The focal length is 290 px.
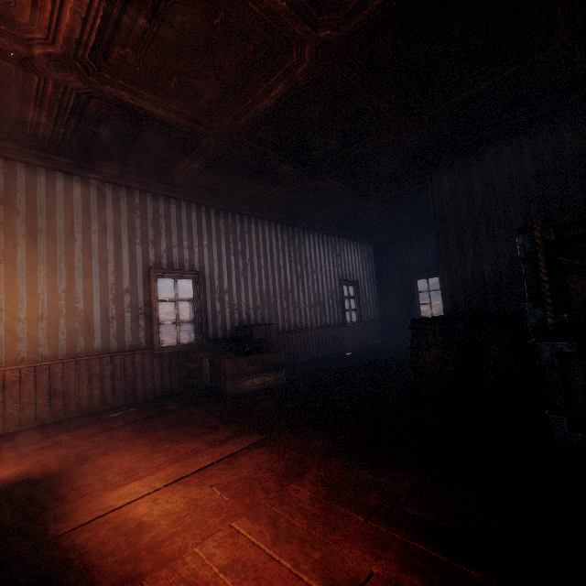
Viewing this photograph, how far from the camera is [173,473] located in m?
2.37

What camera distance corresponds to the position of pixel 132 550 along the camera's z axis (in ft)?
5.26

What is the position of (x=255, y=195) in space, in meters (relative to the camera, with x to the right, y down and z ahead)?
(-0.84, -2.16, 6.50)

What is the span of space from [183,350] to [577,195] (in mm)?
6596

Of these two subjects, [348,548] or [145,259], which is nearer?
[348,548]

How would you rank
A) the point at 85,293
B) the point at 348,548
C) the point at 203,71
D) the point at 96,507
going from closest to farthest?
the point at 348,548 → the point at 96,507 → the point at 203,71 → the point at 85,293

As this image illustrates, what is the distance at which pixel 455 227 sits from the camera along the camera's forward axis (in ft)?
16.3

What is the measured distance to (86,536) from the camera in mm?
1750

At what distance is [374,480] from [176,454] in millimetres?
1821

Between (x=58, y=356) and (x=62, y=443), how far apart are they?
154 cm

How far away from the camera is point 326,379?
17.8 feet

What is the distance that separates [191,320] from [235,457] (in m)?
3.71

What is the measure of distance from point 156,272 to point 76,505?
3946mm

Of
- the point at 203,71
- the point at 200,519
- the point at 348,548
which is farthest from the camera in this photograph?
the point at 203,71

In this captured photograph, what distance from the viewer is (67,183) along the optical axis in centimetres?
463

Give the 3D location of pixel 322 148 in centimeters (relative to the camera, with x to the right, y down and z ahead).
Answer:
(50, -241, 489)

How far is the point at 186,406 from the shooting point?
4.41 metres

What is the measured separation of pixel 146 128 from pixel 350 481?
15.7 feet

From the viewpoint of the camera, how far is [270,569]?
1.41 metres

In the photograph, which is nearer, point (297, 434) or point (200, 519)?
point (200, 519)

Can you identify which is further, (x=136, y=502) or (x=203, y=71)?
(x=203, y=71)

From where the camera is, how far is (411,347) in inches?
156

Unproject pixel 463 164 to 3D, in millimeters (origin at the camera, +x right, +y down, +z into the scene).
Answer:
(2837, -2137, 4867)
